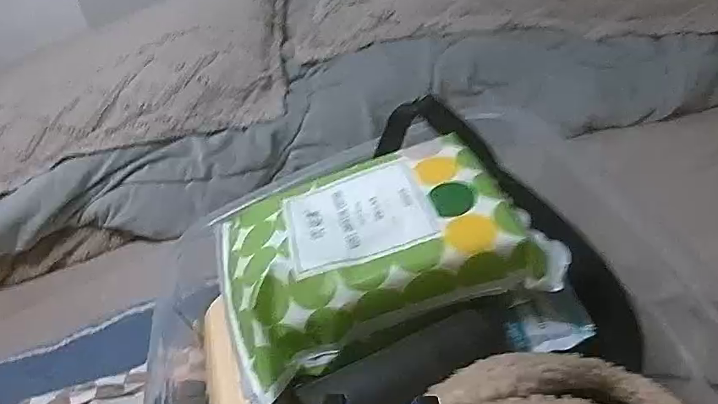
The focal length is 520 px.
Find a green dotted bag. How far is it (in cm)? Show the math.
Position in the image: (342, 256)
Opposite edges: (228, 318), (510, 202)
Size in the image = √((510 - 228)² + (318 - 202)²) = 305 px
True size ≈ 16.1 cm
Distance = focal length · true size / size in the image = 520 · 16.1 / 305 = 27.4 cm
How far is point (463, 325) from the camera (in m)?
0.263
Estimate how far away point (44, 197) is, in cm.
66.7
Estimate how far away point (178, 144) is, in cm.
68.4
